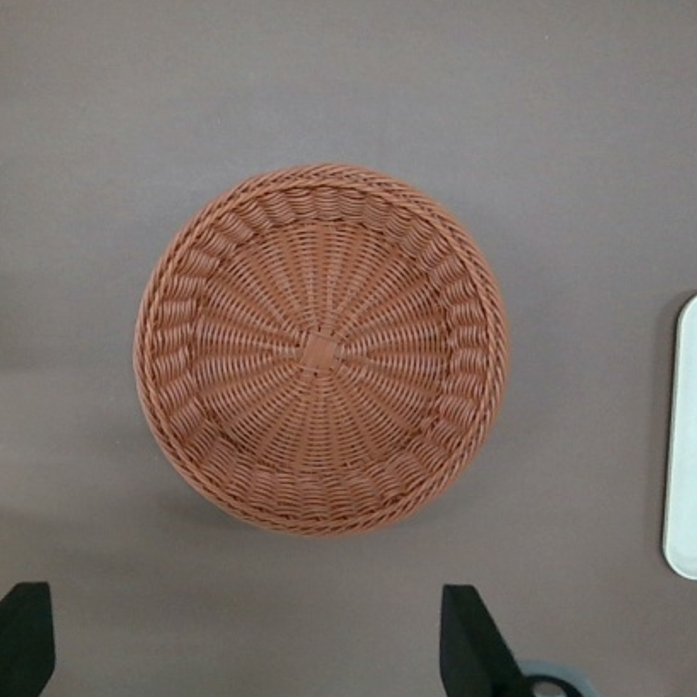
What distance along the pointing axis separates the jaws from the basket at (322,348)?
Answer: 15.8 inches
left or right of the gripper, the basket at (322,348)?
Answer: right
